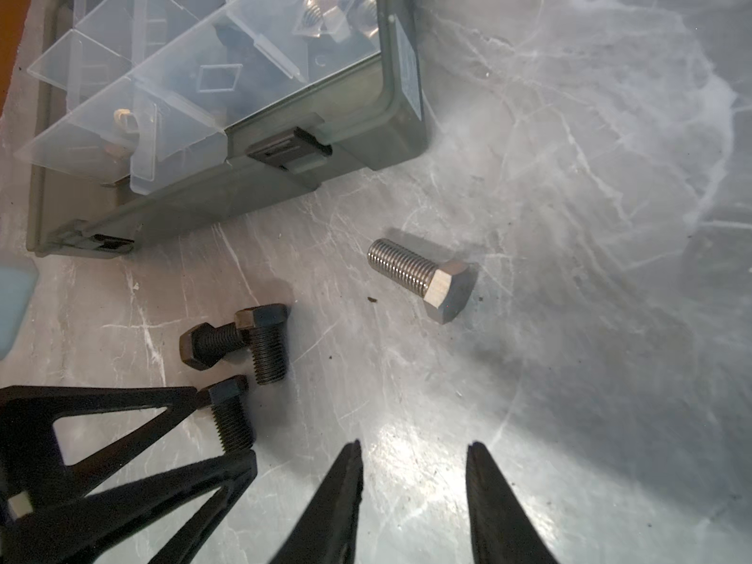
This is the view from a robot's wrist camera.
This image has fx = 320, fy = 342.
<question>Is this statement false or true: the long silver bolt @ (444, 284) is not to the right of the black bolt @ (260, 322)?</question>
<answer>False</answer>
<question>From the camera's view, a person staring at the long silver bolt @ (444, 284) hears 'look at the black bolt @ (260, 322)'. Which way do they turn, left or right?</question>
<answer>Left</answer>
